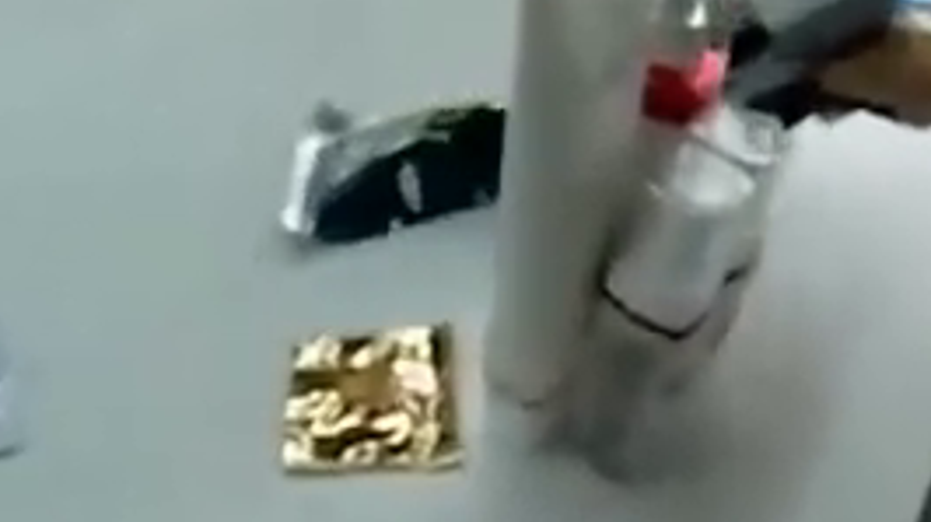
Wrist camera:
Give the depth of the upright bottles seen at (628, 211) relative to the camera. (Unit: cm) It's roughly 18.8 cm from the lens.
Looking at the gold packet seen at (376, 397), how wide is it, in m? Something like 0.064 m.
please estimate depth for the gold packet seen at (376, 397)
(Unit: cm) It's about 27.6 cm away.
